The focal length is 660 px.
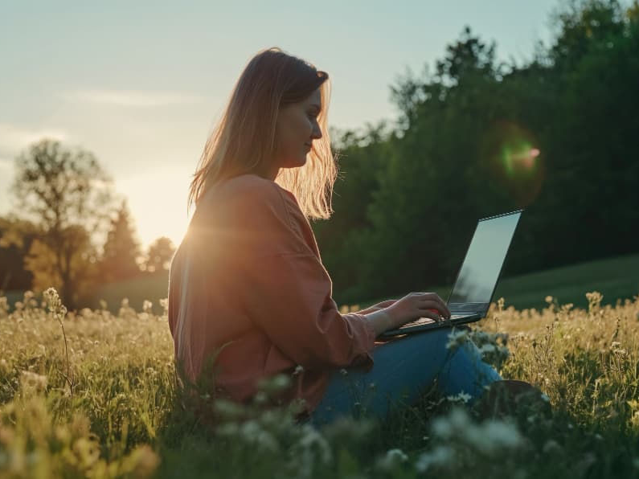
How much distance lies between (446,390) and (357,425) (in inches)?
58.6

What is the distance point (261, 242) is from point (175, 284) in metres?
1.08

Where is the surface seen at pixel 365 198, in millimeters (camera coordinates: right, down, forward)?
(3887, -3446, 56356)

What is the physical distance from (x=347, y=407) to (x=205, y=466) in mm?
1234

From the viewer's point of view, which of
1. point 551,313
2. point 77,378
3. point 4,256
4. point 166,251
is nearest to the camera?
point 77,378

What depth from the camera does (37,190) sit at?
4854cm

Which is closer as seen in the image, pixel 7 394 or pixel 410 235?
pixel 7 394

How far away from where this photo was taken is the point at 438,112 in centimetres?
4602

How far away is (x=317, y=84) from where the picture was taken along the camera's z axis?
3.54 meters

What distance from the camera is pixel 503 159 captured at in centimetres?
4187

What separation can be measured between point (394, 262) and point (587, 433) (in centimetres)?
4308

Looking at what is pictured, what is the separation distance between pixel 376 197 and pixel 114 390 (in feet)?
140

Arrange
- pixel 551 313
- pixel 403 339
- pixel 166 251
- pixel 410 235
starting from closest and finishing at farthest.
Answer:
pixel 403 339 < pixel 551 313 < pixel 410 235 < pixel 166 251

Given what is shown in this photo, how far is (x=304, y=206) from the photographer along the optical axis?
4636mm

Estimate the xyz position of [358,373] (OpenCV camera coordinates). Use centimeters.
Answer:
(19, 66, 328)

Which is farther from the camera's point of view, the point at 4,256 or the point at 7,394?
the point at 4,256

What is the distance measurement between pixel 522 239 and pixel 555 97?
31.5 feet

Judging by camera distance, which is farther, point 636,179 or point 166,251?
point 166,251

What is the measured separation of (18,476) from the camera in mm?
1577

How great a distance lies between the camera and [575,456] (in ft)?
7.55

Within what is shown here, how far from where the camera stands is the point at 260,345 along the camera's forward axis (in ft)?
10.4

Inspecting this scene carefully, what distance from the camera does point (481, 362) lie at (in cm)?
326

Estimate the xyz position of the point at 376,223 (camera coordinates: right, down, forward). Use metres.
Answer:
(3.96, -1.09, 46.07)
